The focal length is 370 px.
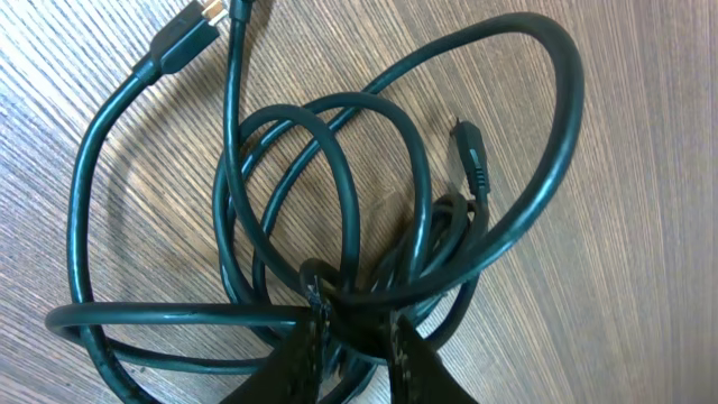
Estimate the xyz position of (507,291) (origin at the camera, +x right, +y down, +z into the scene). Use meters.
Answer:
(0.103, 0.062, 0.254)

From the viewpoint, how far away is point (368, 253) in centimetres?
19.9

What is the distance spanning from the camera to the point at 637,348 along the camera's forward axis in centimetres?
35.4

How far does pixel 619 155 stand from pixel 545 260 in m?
0.091

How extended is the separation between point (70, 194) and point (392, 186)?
0.445 ft

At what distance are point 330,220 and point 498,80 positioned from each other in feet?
0.392

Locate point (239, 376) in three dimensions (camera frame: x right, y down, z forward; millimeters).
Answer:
(-63, 91, 190)

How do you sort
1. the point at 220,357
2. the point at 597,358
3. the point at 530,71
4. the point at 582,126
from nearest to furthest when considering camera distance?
the point at 220,357
the point at 530,71
the point at 582,126
the point at 597,358

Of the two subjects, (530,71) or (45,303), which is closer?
(45,303)

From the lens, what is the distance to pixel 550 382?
0.311m

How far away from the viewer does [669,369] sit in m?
0.395

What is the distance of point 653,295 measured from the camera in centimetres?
33.4

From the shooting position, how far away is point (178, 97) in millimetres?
143

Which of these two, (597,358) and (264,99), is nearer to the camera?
(264,99)

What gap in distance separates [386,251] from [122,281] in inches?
4.97

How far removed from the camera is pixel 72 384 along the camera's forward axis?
0.523 feet

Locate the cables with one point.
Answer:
[168,318]

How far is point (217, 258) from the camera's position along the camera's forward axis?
0.168 meters
